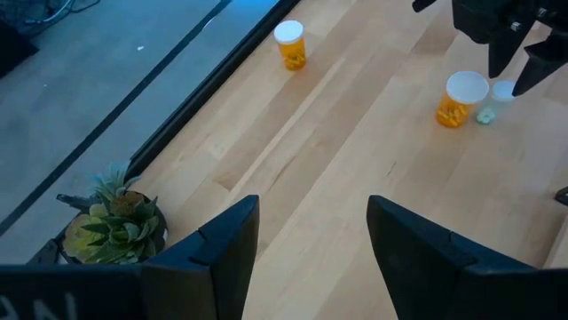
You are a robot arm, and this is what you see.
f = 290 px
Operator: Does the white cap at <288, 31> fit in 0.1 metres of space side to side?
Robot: Yes
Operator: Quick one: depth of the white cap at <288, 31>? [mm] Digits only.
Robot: 439
